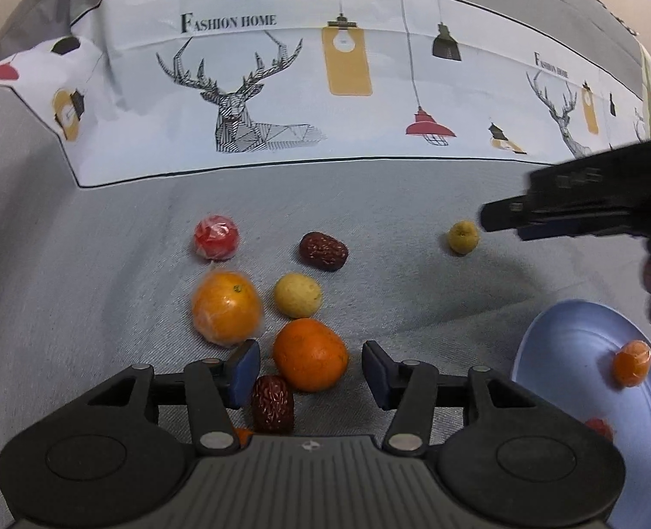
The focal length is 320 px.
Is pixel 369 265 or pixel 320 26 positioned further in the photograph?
pixel 320 26

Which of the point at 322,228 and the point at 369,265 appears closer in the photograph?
the point at 369,265

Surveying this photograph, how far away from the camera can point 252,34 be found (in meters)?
0.334

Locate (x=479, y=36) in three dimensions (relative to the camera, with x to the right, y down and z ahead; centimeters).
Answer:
(26.1, -38.3, 39.0)

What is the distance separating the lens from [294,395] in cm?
15.4

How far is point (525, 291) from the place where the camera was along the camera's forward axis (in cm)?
22.0

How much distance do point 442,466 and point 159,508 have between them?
53 mm

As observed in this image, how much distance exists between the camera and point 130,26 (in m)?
0.267

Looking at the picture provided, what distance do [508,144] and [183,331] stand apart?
494 millimetres

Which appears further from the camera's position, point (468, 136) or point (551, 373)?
point (468, 136)

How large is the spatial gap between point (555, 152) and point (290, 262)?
1.731ft

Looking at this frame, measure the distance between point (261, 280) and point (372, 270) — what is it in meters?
0.077

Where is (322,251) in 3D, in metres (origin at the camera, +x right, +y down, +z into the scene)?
(-0.002, -0.008, 0.210)

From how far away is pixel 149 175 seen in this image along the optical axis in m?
0.274

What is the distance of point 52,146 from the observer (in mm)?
189

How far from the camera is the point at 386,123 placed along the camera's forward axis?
383mm

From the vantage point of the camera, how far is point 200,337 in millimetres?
168

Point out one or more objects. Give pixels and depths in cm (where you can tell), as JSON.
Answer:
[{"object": "white printed fabric band", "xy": [280, 111]}, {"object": "peeled tangerine", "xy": [632, 363]}, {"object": "orange", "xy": [310, 354], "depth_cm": 13.4}, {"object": "red date", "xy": [273, 404], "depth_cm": 13.3}, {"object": "grey worktop", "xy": [409, 292], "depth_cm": 21.2}]
